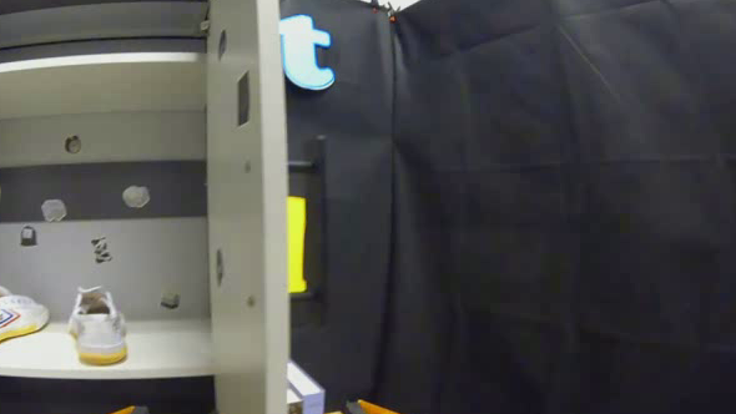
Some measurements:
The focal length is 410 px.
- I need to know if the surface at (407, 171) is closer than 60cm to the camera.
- No
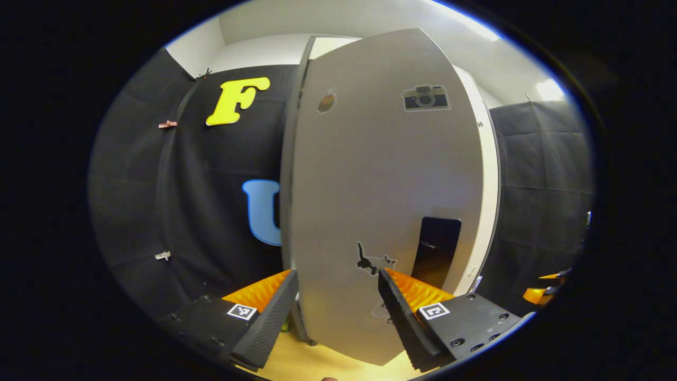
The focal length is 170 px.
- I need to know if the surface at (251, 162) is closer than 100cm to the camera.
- Yes
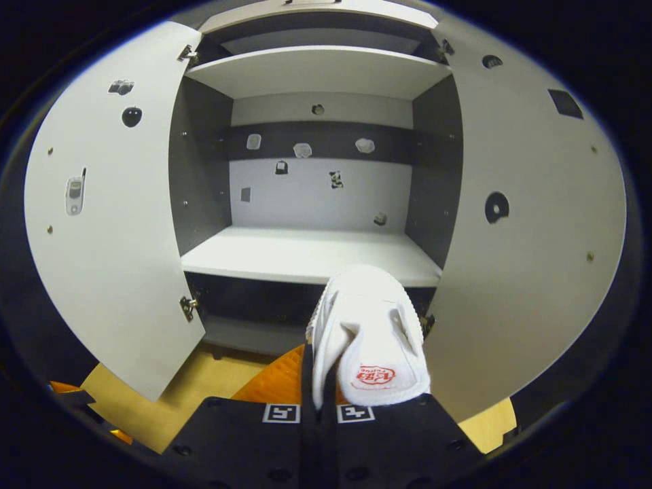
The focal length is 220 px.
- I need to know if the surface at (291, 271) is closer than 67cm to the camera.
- Yes
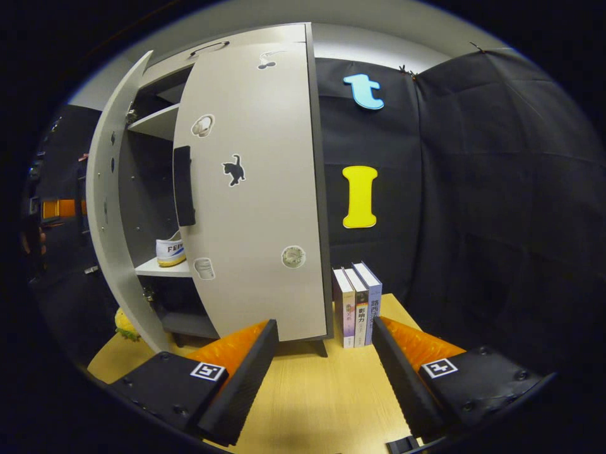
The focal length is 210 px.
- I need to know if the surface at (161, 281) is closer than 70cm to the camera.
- Yes
